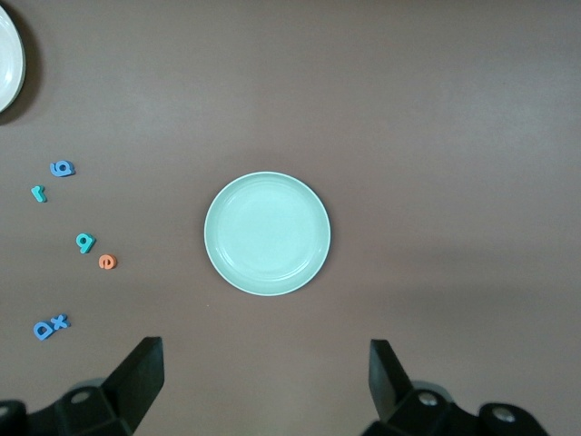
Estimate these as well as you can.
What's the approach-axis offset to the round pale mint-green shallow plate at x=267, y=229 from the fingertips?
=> 41.1 cm
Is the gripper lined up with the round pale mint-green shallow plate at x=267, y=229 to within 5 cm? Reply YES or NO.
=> YES
